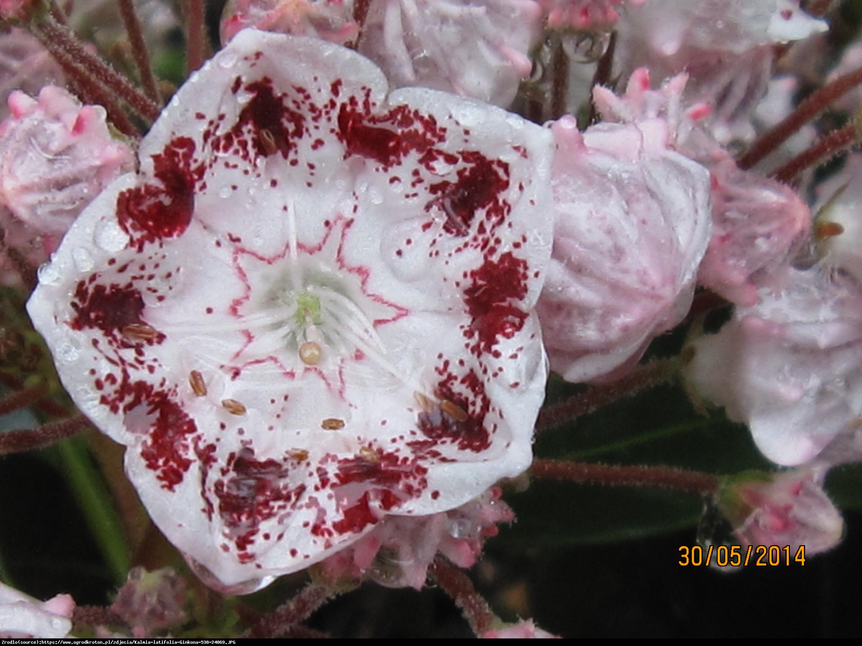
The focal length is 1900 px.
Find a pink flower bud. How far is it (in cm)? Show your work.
Location: (620, 244)
Edge pixels: (595, 378), (644, 122)
Size in the image = √((644 - 595)² + (378 - 122)²) = 261 px
True size ≈ 1.2 cm
Depth = focal length × true size / size in the image = 1900 × 1.2 / 261 = 8.7 cm
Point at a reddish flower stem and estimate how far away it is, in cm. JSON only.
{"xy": [625, 475], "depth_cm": 9.7}
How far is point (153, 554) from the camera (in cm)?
9.7
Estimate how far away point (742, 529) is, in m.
0.097
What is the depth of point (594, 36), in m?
0.092
